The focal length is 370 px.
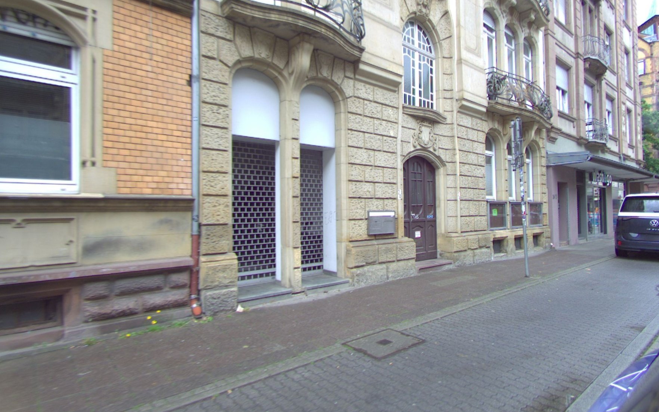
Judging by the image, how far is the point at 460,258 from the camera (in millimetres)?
9249

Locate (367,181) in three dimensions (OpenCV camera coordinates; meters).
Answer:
(0.73, -0.46, 7.26)

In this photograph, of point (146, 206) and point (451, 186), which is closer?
point (146, 206)

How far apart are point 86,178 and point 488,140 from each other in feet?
35.8

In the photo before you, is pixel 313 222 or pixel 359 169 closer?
pixel 359 169

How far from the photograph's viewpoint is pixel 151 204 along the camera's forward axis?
4.61 m

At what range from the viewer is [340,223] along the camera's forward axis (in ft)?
22.9

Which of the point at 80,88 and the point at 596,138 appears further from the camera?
the point at 596,138

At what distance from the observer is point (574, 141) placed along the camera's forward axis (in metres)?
15.3

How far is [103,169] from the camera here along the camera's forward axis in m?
4.32

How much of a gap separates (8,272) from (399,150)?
6565mm

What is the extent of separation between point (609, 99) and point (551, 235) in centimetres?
1143

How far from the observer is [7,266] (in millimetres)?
3759

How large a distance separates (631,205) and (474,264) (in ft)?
18.3

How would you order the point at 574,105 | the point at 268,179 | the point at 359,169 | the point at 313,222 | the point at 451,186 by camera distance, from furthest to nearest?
the point at 574,105
the point at 451,186
the point at 313,222
the point at 359,169
the point at 268,179

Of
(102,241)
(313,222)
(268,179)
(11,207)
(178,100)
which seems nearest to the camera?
(11,207)

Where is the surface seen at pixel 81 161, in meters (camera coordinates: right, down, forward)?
(-2.90, -0.50, 4.29)

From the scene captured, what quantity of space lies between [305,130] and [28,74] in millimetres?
3891

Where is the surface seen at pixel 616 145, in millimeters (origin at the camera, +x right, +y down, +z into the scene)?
(15117, -3064, 19732)

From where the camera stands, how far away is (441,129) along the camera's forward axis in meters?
9.25

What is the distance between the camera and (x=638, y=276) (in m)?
7.98

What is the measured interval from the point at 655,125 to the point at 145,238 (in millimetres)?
45891

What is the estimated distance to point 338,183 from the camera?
22.9 ft
